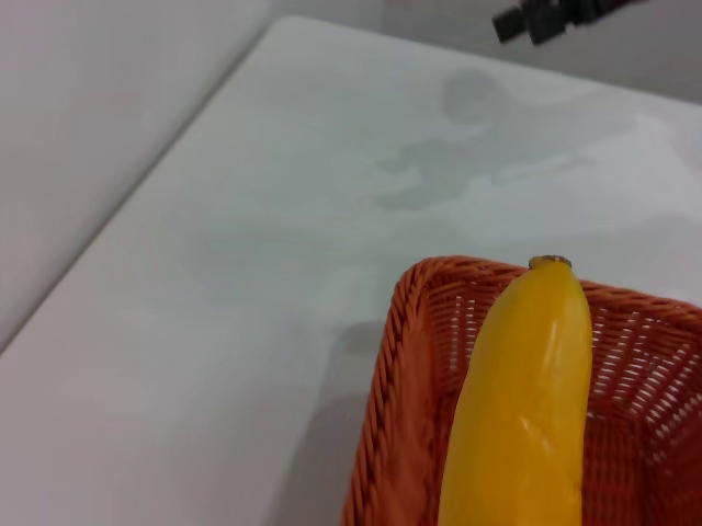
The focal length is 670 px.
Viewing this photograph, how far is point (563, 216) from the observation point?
54.1cm

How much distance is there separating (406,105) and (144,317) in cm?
31.6

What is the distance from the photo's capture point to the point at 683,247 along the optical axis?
20.91 inches

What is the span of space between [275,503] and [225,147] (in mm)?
312

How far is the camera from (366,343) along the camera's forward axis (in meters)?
0.470

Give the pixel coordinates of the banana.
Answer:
[521, 416]

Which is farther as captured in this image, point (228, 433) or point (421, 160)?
point (421, 160)

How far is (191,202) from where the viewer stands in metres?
0.539

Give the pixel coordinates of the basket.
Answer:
[400, 363]

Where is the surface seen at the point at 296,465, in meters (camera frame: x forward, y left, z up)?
(0.415, 0.029, -0.124)

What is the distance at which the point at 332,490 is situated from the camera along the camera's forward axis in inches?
15.98

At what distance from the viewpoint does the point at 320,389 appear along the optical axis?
1.461 feet

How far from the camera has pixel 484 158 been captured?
1.913 feet

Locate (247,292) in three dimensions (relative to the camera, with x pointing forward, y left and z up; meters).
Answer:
(0.486, 0.070, -0.019)

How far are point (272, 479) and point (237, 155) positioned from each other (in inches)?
11.27

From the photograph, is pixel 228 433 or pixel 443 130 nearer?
pixel 228 433

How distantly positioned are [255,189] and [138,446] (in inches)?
9.13

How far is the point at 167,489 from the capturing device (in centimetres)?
39.3
